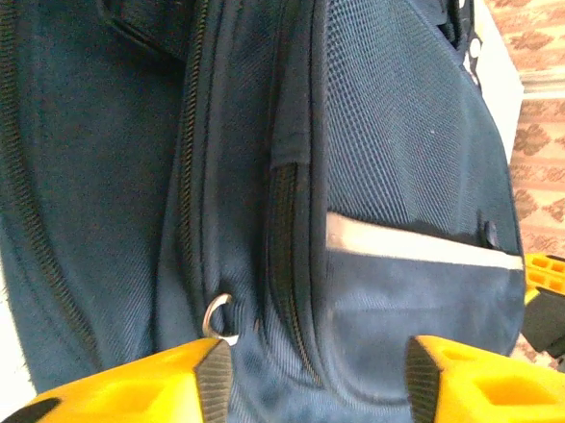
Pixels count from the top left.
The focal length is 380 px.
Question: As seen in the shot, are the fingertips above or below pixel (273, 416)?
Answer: Above.

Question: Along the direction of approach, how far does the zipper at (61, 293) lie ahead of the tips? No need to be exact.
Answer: 30mm.

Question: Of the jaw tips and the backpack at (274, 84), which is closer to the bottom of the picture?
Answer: The jaw tips.

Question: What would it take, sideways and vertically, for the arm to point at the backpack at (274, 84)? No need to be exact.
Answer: 14mm left, 57mm up.

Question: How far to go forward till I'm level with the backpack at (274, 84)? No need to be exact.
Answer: 61mm.

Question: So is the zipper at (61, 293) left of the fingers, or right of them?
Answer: Left.

